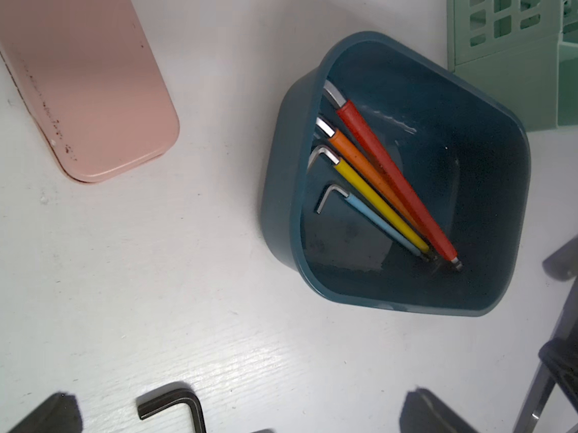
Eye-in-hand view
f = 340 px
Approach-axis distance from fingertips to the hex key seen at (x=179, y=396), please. 9.7 cm
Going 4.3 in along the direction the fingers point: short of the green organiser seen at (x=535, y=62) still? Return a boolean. True
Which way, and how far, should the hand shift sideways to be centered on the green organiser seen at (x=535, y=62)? 24.7 cm to the right
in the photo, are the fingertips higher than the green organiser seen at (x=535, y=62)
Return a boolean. False
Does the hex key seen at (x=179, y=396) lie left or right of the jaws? Left
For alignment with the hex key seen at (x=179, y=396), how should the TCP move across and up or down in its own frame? 4.4 cm to the left; 12.7 cm down
